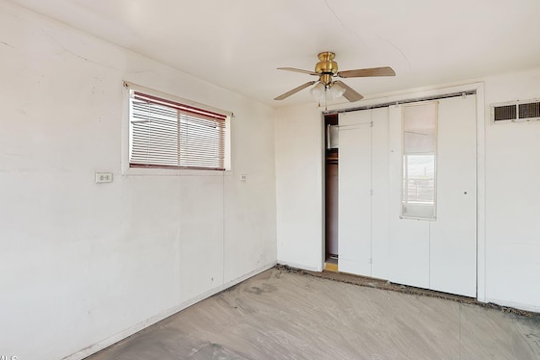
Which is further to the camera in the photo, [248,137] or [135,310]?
[248,137]

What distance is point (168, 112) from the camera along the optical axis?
292cm

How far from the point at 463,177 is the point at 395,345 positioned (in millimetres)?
2008

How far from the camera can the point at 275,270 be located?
4422mm

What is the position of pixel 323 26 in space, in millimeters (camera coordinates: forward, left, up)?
(2140, -383, 1103)

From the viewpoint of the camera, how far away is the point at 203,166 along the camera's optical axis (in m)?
3.34

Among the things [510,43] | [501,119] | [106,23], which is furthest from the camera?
[501,119]

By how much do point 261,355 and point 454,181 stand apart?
9.13 ft

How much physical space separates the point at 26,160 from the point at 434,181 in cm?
391

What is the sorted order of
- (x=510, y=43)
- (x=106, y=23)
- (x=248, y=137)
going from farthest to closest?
1. (x=248, y=137)
2. (x=510, y=43)
3. (x=106, y=23)

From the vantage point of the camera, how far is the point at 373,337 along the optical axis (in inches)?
103

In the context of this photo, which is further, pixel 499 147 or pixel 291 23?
pixel 499 147

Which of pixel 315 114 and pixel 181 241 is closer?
pixel 181 241

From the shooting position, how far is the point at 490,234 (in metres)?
3.27

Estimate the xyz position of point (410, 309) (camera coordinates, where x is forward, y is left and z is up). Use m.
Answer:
(3.14, -1.43, -1.32)

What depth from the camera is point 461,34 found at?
2299 millimetres

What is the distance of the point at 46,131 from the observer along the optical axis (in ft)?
6.57

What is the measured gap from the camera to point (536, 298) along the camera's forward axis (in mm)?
3073

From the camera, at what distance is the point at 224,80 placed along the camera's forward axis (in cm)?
331

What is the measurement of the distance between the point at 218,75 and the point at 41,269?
2304 millimetres

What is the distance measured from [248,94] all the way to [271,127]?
79 cm

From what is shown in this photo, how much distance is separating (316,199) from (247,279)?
145cm

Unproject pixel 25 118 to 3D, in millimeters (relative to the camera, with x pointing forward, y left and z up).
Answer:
(1897, 1611, 402)
